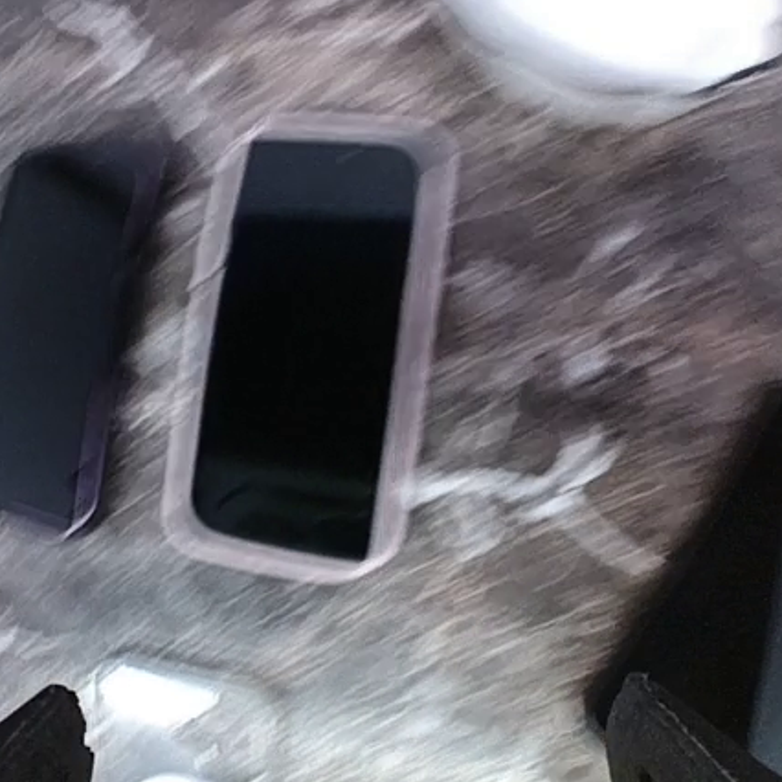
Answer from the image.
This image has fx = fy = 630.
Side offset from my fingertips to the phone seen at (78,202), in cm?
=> Left 10.6 centimeters
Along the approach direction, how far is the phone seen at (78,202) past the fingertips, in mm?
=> Approximately 172 millimeters
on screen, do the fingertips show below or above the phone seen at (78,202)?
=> Below
